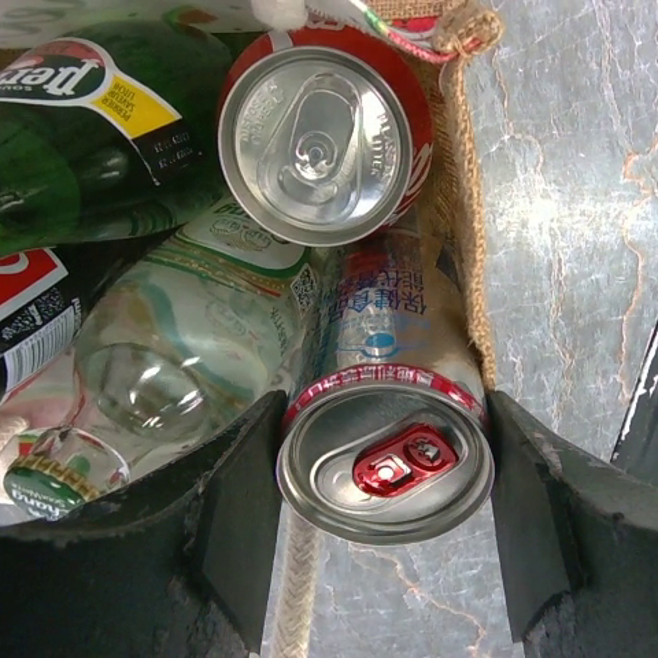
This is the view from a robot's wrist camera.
Input: Can I get the width of the red can? Roughly is fine.
Output: In reality, the red can is 2 inches wide.
Input: What's the distance from my viewpoint to the green bottle? Roughly is fine.
Output: The distance between the lens and the green bottle is 5 inches.
Input: Let me check the distance from the red can @ (321, 137) to the green bottle @ (73, 124). Roughly is fine.
Output: A straight line from the red can to the green bottle would be 2 inches long.
